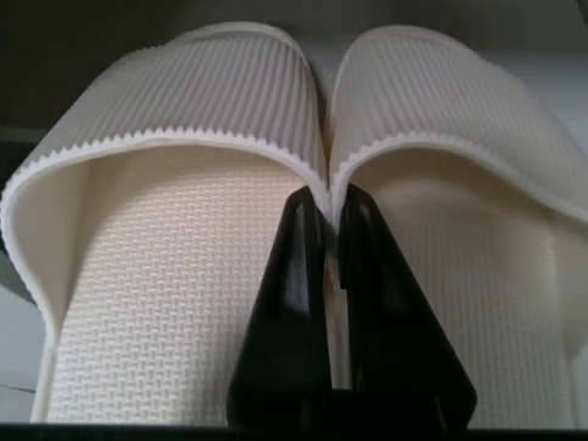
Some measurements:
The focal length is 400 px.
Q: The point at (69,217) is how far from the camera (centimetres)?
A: 20.4 cm
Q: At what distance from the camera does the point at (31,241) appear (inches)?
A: 7.3 in
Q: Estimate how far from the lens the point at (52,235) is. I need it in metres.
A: 0.205 m
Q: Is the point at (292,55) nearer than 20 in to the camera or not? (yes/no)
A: yes
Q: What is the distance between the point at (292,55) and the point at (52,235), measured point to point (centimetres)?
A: 16.0 cm
